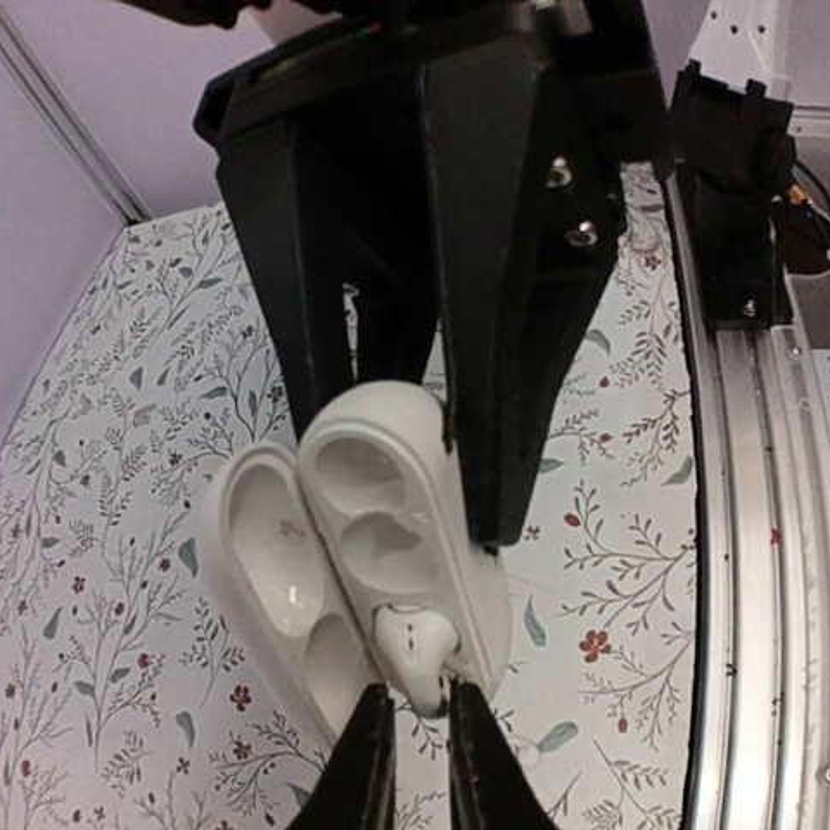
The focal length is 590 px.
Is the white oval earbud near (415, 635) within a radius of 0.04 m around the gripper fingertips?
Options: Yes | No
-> Yes
